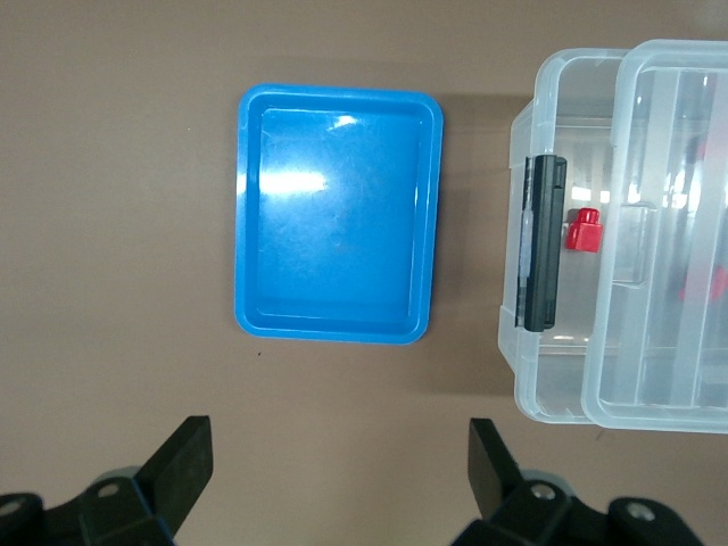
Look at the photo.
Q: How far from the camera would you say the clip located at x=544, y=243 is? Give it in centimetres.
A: 43.9 centimetres
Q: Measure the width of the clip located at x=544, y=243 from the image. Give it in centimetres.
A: 3.8 centimetres
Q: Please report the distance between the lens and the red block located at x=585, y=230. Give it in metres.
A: 0.575 metres
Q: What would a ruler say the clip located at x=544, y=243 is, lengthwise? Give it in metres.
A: 0.177 metres
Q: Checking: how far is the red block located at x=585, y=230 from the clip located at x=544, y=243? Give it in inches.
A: 6.9 inches
